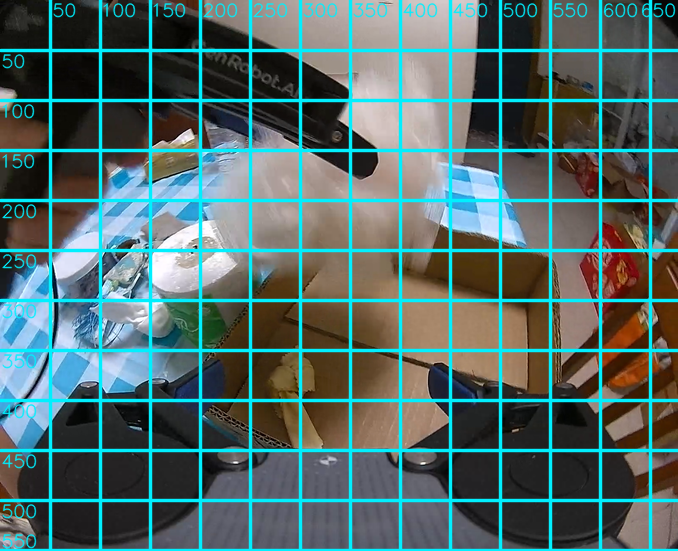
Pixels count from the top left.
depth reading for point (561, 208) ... 1.810 m
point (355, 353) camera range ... 0.277 m
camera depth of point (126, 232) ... 0.466 m
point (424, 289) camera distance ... 0.327 m
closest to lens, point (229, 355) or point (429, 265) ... point (229, 355)
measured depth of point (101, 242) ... 0.336 m
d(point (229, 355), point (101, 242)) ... 0.272 m
